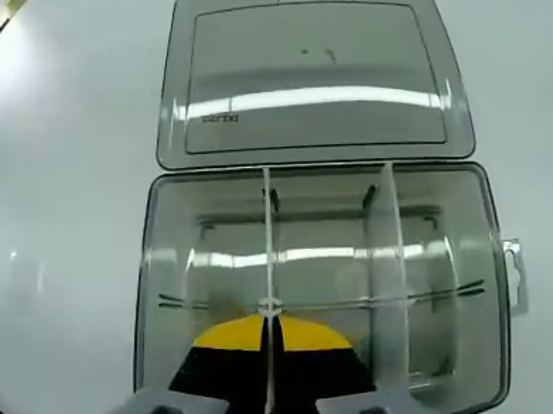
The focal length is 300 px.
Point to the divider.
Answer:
(268, 250)

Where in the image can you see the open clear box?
(324, 279)

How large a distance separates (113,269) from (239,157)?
10.9 centimetres

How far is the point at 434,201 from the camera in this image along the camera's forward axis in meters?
0.153

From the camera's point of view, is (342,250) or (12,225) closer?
(342,250)

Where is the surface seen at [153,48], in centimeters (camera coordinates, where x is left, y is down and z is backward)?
(11.9, -15.3, -24.1)

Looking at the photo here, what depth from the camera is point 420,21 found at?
139 mm

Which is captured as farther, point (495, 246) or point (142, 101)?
point (142, 101)

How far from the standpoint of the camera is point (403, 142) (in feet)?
0.451

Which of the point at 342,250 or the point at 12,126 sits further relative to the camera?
the point at 12,126

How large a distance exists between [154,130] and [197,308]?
0.431 ft

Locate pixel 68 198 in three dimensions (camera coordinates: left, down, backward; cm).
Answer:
(16.0, -0.4, -18.9)

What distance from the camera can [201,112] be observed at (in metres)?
0.150

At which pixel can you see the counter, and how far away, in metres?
[41,153], 0.211 metres

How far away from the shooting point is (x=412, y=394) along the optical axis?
0.125 metres

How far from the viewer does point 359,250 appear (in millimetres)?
158

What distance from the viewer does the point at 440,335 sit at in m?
0.136

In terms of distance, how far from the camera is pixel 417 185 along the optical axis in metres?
0.138

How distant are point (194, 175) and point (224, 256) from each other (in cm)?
5.3

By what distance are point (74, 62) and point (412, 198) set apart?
365mm
